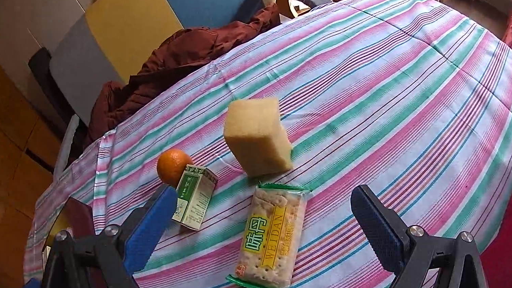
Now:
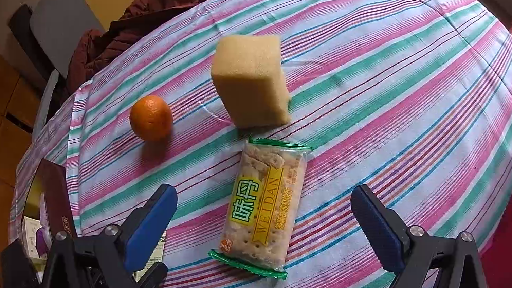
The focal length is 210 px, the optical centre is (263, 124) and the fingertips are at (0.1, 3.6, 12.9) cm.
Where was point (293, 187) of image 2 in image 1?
[295, 222]
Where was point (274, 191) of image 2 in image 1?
[279, 225]
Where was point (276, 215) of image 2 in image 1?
[281, 244]
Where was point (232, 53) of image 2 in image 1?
[239, 118]
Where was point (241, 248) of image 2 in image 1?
[253, 272]
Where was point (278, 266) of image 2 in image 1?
[285, 286]
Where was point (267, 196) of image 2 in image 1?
[273, 229]
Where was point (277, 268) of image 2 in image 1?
out of view
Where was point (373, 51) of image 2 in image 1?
[364, 96]
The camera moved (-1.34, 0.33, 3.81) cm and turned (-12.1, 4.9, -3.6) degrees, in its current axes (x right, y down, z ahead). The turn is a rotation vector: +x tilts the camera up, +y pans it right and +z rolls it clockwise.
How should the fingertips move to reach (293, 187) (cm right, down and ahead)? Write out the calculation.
Same point in image 1: (295, 222)
Lens distortion: too large to triangulate
Depth ≈ 14.7 cm
Right of the camera ≈ 2.2 cm
Down from the camera ≈ 4.6 cm
Offset = (right, down, depth) - fingertips = (2.2, 4.6, 14.7) - (0.1, 3.6, 12.9) = (2.1, 1.0, 1.8) cm
Would closing now pinch that exact spot? maybe
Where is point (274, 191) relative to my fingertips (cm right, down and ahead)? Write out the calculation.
Same point in image 1: (279, 225)
Lens distortion: small
Without the rotation = (279, 225) rotated by (12.1, -4.9, 3.6) degrees = (256, 175)
Parallax in x = 256 - 274 = -18 px
Pixels from centre = 256 - 263 = -7 px
Depth = (focal length × move right - pixels from centre × move ahead) / parallax = (210 × (-1.34) - (-7) × 3.81) / (-18) = (-281.4 - (-26.67)) / (-18) = -254.73 / (-18) = 14.2 cm
Right of the camera = (x - centre x) × depth / focal length = (274 - 263) × 14.2 / 210 = 0.7 cm
Down from the camera = (y - centre y) × depth / focal length = (191 - 124) × 14.2 / 210 = 4.5 cm
Offset = (right, down, depth) - fingertips = (0.7, 4.5, 14.2) - (0.1, 3.6, 12.9) = (0.6, 0.9, 1.3) cm
Would closing now pinch that exact spot? maybe
